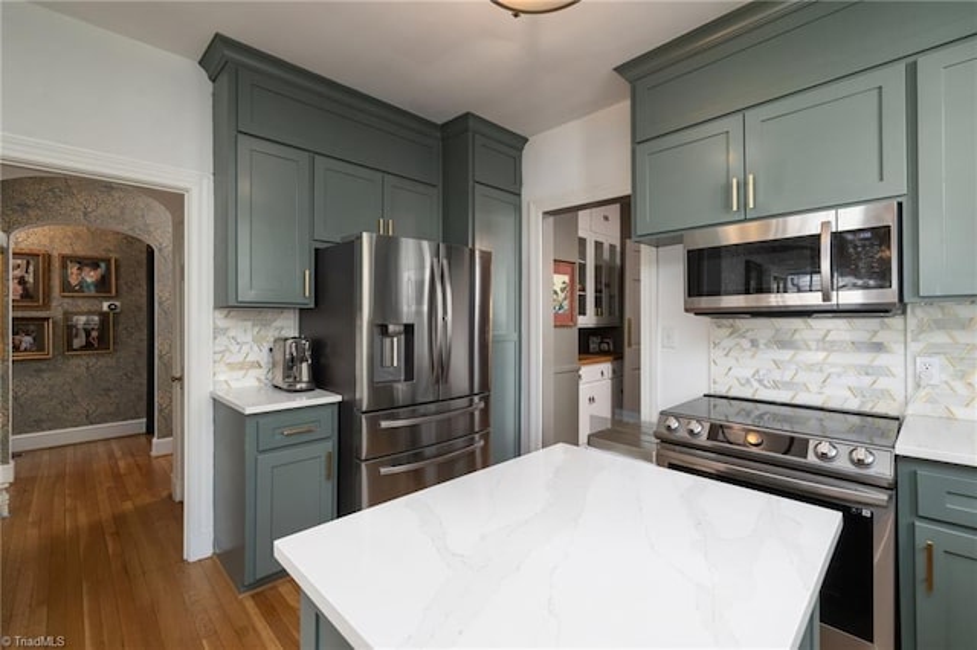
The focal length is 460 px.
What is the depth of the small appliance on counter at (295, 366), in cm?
252.3
